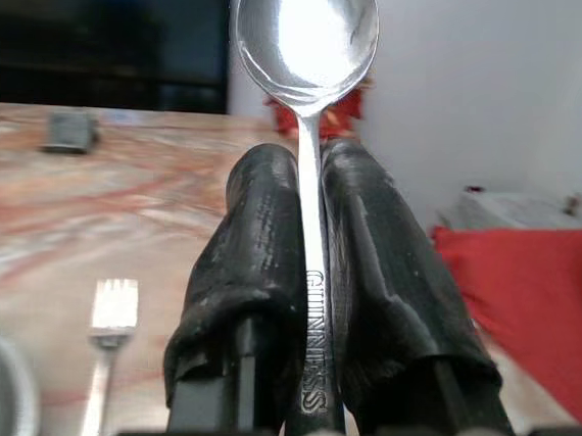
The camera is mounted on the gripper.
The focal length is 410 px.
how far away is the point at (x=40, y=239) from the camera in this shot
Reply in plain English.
The camera is separated from the point at (x=40, y=239) by 368 millimeters.
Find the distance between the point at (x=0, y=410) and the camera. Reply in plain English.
The camera is separated from the point at (x=0, y=410) by 184 millimeters.
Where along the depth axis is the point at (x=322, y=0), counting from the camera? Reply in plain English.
The camera sees the point at (x=322, y=0) at a depth of 117 millimeters.
